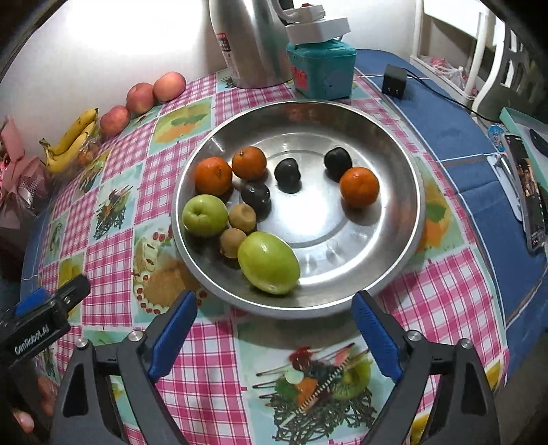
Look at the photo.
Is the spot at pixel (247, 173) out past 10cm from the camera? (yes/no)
yes
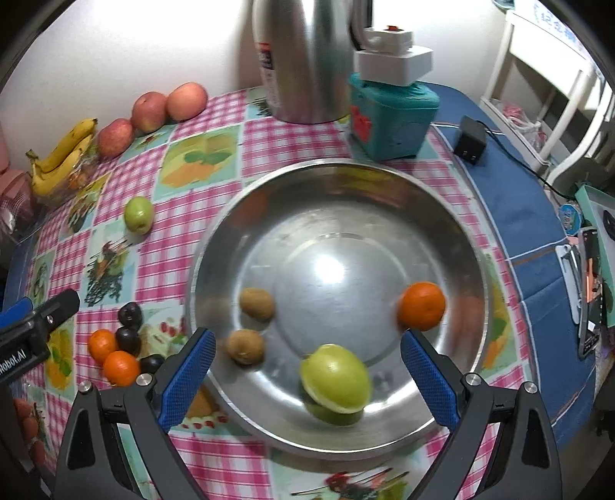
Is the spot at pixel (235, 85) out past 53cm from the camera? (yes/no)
no
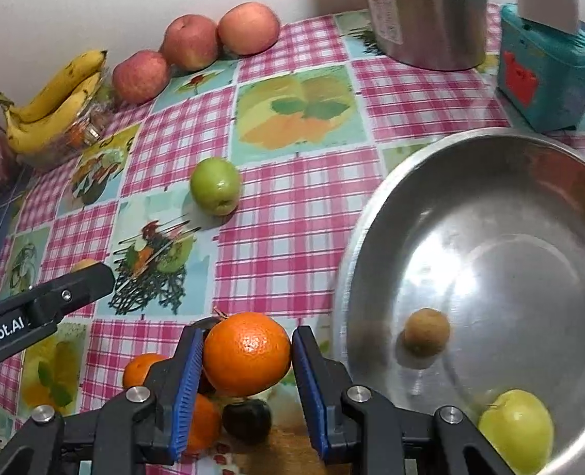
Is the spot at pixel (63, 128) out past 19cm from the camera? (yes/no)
yes
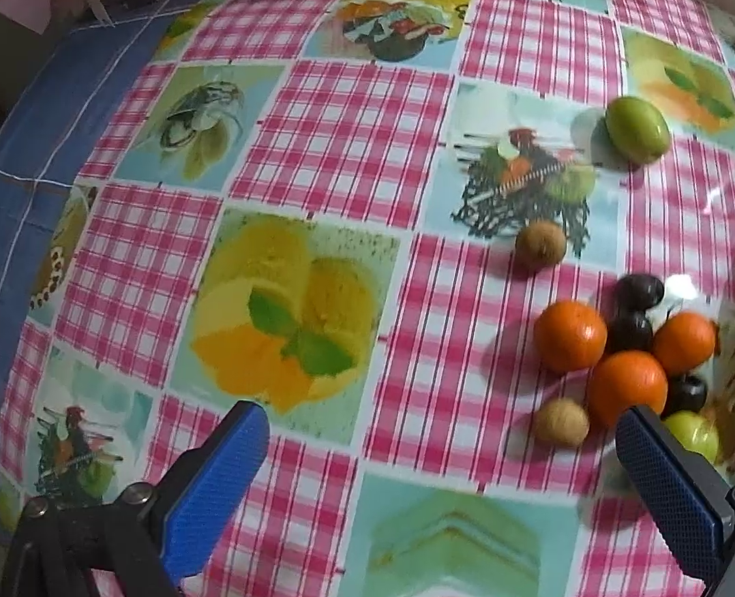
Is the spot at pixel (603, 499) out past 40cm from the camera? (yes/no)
no
